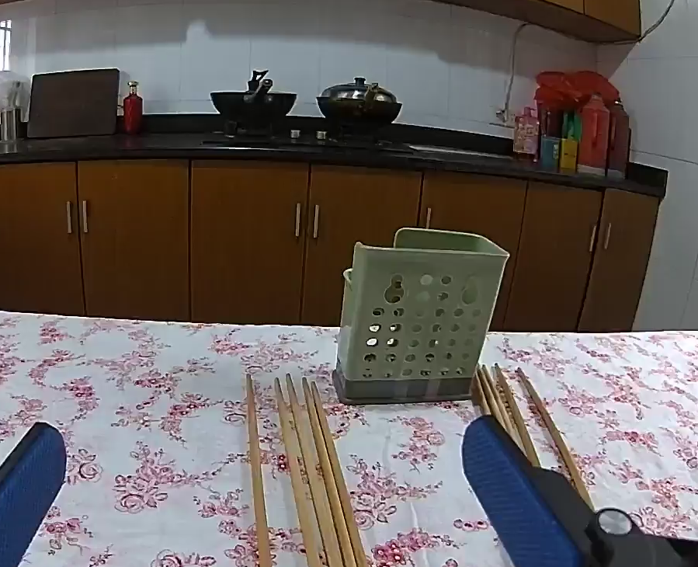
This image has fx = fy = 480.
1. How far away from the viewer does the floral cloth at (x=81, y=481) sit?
269 mm.
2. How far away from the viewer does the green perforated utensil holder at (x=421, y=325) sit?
403 mm.
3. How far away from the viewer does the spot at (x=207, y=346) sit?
474 mm.
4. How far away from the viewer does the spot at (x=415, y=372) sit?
421 mm.
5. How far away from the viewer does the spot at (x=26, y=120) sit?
1687 mm.
